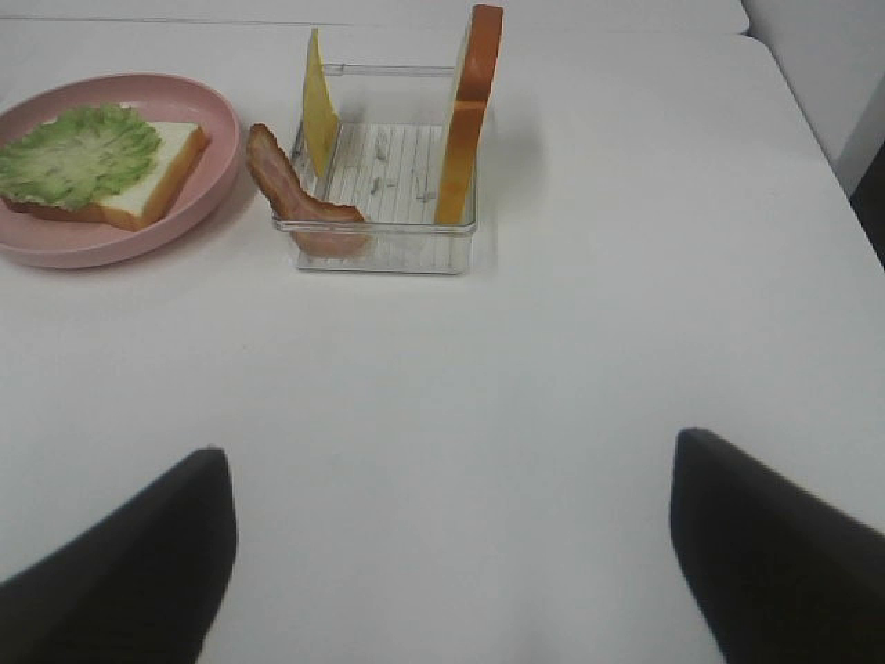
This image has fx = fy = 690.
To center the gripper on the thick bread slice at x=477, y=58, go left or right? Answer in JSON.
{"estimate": "right"}
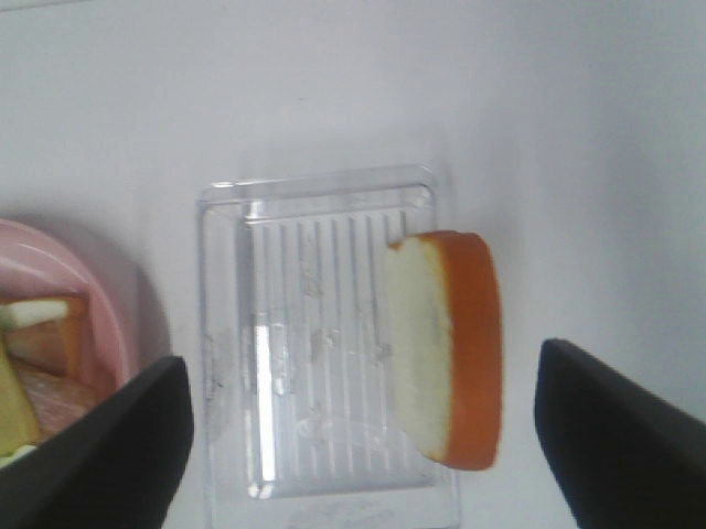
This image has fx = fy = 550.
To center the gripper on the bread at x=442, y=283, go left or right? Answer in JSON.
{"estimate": "right"}
